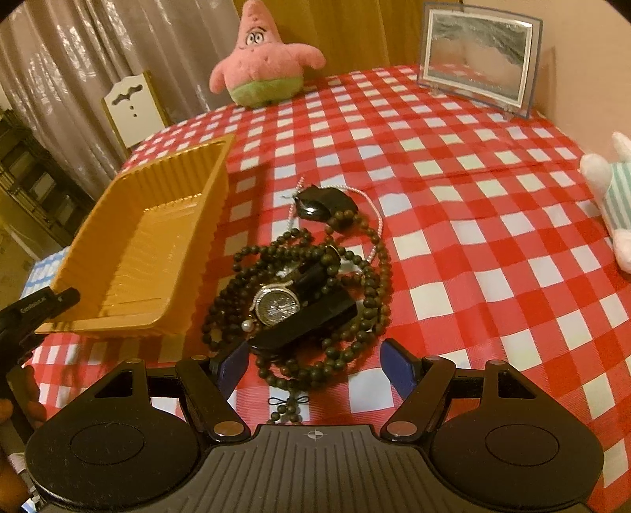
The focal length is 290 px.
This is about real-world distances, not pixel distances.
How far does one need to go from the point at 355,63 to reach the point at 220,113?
33.6 cm

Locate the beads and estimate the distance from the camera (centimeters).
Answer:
[355,336], 19.9 centimeters

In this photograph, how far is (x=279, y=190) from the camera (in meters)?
0.34

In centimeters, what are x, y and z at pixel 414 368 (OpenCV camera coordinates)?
(3.4, 3.3, 9.3)

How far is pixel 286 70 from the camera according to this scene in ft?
1.54

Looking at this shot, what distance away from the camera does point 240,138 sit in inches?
18.31

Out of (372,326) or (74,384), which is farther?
(74,384)

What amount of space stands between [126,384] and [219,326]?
16.2cm

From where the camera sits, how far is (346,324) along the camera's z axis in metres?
0.20

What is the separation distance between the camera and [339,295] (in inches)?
7.87

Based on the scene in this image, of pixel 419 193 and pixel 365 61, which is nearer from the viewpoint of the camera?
pixel 419 193

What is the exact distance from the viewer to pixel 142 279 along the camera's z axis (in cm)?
30.2

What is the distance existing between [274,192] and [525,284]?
0.28 meters

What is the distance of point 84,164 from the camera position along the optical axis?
1.51 meters

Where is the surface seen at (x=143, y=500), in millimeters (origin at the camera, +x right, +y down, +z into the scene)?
(-29, 38, 32)

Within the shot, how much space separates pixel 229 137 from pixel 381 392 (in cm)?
32.3

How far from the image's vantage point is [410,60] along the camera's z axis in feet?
1.77

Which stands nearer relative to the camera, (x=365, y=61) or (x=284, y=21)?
(x=284, y=21)
